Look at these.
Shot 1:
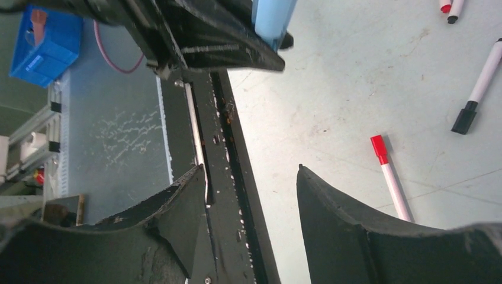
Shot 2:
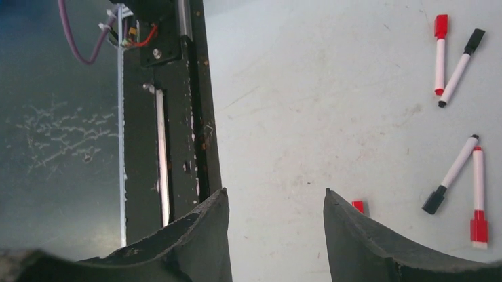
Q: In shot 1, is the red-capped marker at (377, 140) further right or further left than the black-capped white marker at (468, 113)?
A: left
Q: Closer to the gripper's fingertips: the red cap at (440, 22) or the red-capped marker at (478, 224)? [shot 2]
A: red-capped marker
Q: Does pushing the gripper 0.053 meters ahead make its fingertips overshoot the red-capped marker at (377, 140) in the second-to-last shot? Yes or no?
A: no
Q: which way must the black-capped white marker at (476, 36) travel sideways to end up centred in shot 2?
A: left
